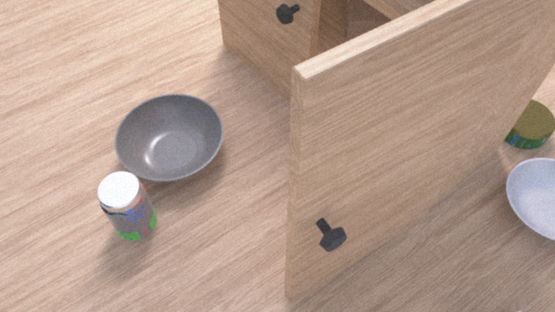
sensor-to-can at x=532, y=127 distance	75 centimetres.
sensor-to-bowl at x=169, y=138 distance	78 centimetres.
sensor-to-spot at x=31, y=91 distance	84 centimetres.
